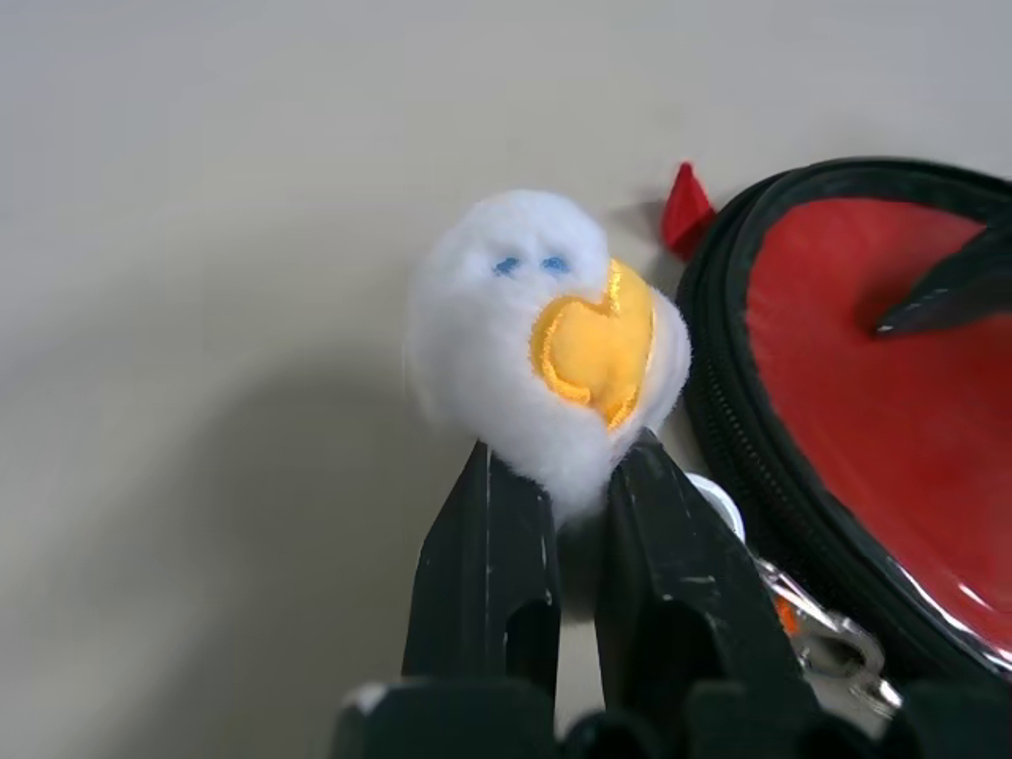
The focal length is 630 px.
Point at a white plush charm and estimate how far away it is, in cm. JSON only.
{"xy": [546, 342], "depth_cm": 7.4}
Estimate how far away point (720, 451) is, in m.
0.137
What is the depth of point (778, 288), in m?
0.162
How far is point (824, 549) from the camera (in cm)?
12.1
